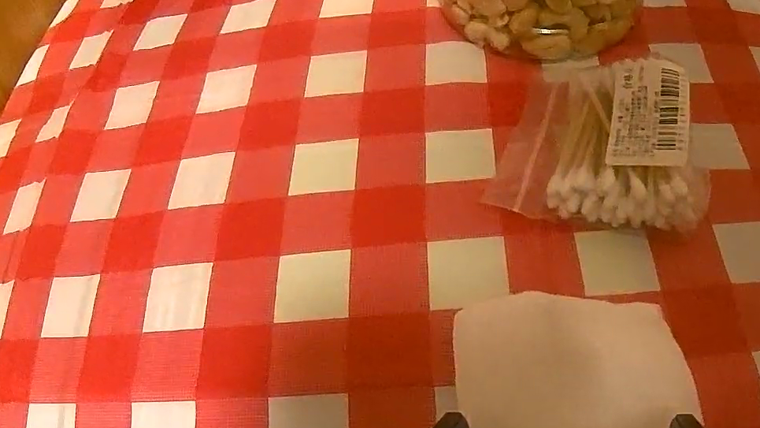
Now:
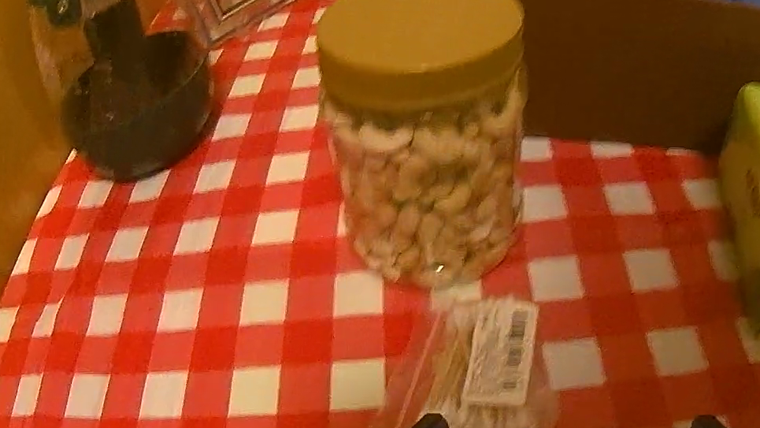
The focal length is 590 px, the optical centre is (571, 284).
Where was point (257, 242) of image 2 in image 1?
[325, 15]
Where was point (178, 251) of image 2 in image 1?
[225, 31]
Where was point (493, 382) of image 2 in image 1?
[645, 142]
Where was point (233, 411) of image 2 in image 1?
[295, 191]
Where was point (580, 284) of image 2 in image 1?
[708, 71]
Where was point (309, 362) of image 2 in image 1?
[395, 136]
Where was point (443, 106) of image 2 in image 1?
out of view
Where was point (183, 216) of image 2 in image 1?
out of view
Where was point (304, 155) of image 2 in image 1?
out of view
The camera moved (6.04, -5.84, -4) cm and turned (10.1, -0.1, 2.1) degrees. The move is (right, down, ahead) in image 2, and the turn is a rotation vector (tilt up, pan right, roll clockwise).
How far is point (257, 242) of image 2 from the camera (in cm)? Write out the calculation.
Same point in image 1: (325, 15)
Lens distortion: too large to triangulate
Depth ≈ 31.9 cm
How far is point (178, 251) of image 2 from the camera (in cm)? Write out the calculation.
Same point in image 1: (225, 31)
Lens distortion: too large to triangulate
Depth ≈ 30.7 cm
